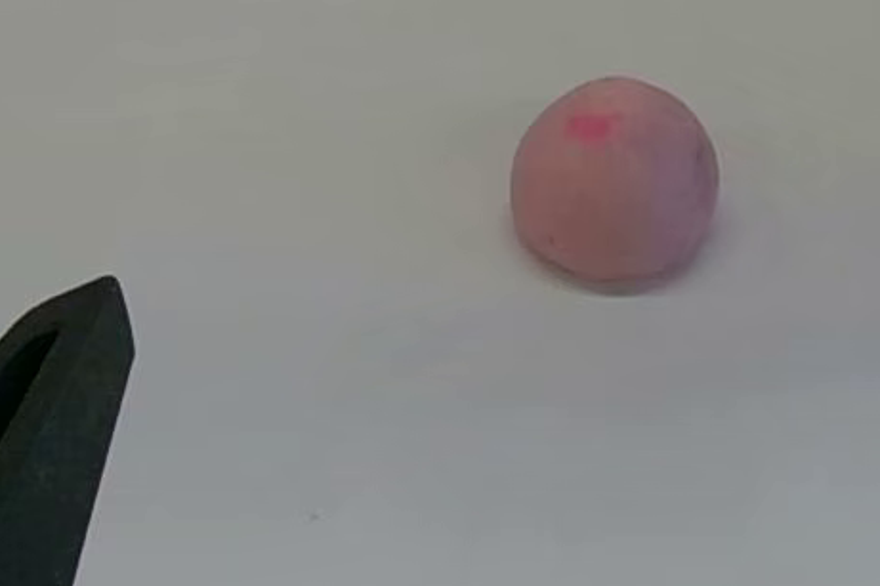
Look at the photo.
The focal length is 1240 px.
What's the actual width across the peach? (in centimetres) Answer: approx. 6.2 centimeters
Tell me how far into the scene the peach sits, measured from the camera. (in centimetres) Answer: approx. 35.7 centimeters
